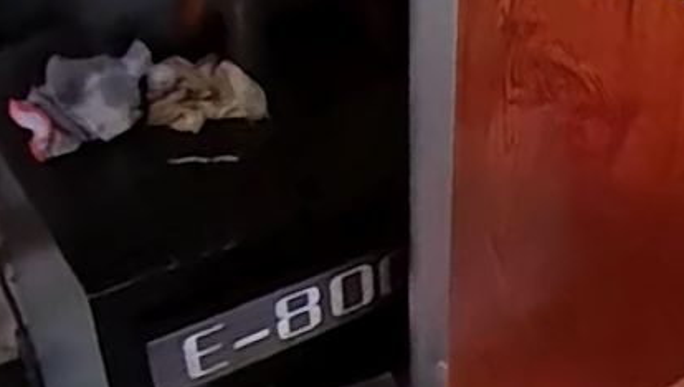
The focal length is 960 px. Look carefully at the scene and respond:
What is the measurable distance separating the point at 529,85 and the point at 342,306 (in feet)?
1.556

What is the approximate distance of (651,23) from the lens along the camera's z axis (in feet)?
0.940

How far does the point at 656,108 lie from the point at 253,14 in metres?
0.812

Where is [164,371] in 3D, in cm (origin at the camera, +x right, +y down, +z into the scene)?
(-13.6, 13.6, 74.1)

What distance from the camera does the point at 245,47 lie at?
1122 mm

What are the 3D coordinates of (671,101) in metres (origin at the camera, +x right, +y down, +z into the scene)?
(0.101, -0.028, 0.292)

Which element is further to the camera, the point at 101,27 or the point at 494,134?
the point at 101,27

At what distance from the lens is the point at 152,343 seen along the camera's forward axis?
71.5 cm

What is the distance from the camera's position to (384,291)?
809 millimetres

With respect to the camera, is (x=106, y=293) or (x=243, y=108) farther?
(x=243, y=108)

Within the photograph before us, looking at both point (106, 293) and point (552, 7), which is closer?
point (552, 7)

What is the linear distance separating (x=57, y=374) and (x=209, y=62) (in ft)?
2.581

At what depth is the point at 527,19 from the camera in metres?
0.336

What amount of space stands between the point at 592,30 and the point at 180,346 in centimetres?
49.8

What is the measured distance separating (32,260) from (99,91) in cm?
74.8

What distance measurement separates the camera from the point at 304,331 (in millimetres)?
790

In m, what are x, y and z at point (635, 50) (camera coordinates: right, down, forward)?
(0.091, -0.044, 0.296)

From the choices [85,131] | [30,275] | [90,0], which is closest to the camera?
[85,131]

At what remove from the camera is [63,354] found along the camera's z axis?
1522 millimetres

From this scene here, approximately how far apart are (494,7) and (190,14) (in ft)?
2.454

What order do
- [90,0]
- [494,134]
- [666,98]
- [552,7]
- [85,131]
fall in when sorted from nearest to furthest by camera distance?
[666,98] → [552,7] → [494,134] → [85,131] → [90,0]

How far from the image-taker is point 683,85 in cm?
28.5

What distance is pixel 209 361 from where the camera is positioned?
75.3cm
